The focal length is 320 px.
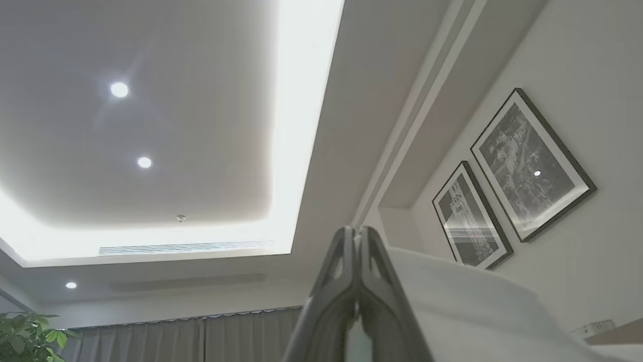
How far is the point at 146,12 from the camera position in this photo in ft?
5.302

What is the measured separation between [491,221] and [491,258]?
192 millimetres

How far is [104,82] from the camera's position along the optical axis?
1.841 metres

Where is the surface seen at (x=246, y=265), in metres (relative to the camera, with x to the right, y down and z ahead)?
(-0.768, 0.871, 3.344)

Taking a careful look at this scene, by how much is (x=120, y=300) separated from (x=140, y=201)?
1.595m

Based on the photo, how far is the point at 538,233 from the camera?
134.4 cm

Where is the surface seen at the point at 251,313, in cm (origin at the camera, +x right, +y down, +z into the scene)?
(-76.9, 147.2, 356.1)

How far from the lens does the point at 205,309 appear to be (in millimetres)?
3481

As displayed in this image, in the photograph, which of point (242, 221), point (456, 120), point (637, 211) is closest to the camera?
point (637, 211)

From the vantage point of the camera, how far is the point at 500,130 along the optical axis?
163.2cm

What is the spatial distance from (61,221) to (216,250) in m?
1.149

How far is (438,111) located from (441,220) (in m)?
0.697

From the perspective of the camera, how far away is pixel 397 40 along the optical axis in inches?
68.59

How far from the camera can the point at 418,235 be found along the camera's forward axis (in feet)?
7.634

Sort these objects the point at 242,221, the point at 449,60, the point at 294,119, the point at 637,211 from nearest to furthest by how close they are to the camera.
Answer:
the point at 637,211
the point at 449,60
the point at 294,119
the point at 242,221

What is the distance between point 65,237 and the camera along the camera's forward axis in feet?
8.731

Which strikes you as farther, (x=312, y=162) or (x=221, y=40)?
(x=312, y=162)

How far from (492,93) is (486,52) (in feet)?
0.781

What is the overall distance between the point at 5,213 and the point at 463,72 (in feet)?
10.292

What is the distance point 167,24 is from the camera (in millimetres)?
1662

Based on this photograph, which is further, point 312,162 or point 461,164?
point 312,162

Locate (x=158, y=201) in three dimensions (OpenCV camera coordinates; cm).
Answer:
(-121.8, 15.8, 254.4)
